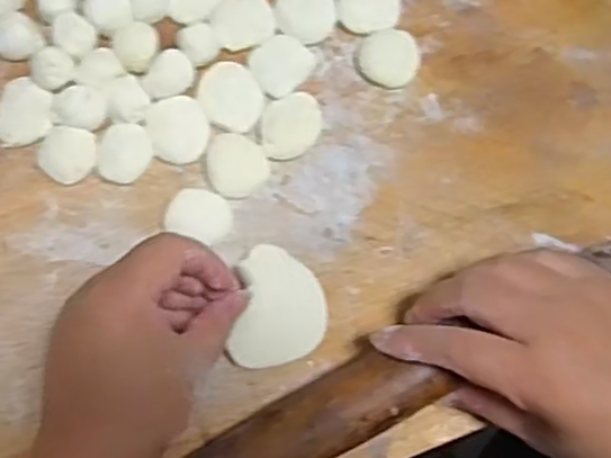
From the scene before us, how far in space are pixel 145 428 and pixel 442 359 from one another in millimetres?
130

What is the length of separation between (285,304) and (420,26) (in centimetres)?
17.2

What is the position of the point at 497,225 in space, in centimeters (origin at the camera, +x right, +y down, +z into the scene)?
(10.1, -0.2, 41.3)

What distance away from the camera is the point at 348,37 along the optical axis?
431 mm

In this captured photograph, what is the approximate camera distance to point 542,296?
1.108 feet

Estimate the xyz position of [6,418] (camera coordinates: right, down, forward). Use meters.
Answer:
(-0.151, 0.095, 0.383)

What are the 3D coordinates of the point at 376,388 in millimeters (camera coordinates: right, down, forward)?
(32, 73, 356)

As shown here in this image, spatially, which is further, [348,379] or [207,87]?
[207,87]

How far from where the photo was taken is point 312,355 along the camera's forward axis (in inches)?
15.52

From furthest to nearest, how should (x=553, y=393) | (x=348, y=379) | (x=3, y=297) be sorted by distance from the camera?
(x=3, y=297), (x=348, y=379), (x=553, y=393)

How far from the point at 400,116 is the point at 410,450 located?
175 mm

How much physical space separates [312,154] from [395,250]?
6.7 cm

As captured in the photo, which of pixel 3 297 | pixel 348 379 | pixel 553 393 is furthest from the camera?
pixel 3 297

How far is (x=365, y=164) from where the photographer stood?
1.371 feet

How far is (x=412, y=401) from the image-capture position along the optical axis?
35.5 cm

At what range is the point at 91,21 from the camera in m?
0.417

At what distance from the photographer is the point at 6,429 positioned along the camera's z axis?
0.382 m

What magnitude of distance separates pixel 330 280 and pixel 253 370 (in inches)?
2.38

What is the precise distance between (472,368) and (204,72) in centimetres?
21.0

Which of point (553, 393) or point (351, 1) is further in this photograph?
point (351, 1)

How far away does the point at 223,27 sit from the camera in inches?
16.66

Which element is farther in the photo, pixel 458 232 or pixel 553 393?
pixel 458 232

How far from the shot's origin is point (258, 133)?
415mm
